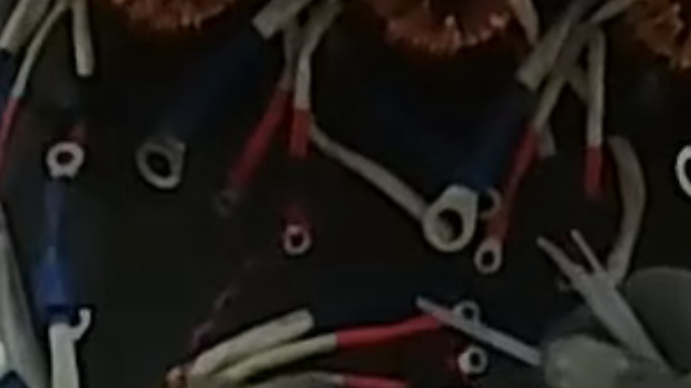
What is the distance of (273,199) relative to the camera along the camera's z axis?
0.544 metres

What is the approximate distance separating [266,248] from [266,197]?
19mm

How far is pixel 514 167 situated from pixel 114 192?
138 millimetres

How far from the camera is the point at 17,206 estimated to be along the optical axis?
1.821ft

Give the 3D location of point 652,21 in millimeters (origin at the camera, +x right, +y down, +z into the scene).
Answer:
(104, -58, 544)

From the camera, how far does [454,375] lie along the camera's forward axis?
0.533 m

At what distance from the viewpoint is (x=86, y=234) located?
56.0 centimetres

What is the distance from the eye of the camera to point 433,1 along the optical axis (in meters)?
0.549

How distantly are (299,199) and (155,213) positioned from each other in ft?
0.174

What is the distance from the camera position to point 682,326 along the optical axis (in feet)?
1.381

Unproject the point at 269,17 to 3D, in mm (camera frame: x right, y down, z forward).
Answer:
(-26, -61, 557)

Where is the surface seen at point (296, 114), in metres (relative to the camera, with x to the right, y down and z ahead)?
(-0.016, -0.027, 0.551)

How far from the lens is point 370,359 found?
53.3 centimetres

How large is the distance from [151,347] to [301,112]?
9.6 cm

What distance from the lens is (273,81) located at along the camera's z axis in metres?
0.565

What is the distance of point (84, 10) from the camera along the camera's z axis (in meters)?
0.566
